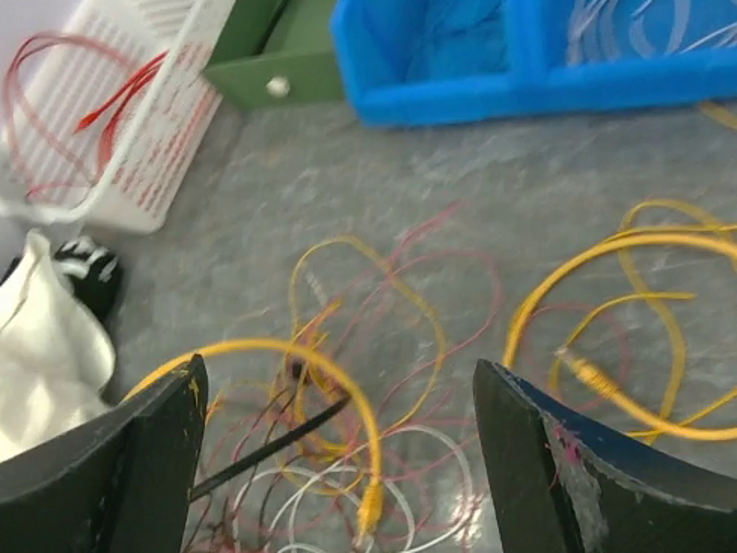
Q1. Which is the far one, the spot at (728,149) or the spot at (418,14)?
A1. I think the spot at (418,14).

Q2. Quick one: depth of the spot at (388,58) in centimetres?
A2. Its depth is about 53.0cm.

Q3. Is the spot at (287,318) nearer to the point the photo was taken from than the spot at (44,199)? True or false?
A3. True

